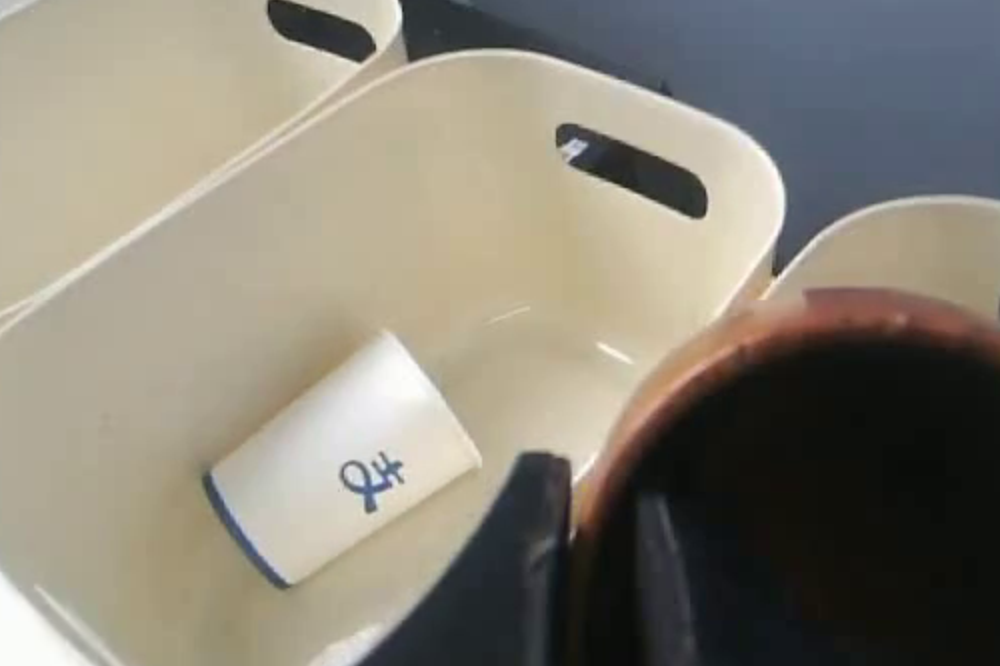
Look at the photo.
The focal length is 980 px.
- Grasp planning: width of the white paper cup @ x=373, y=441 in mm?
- approx. 58 mm
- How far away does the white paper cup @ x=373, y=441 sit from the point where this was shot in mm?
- approx. 373 mm
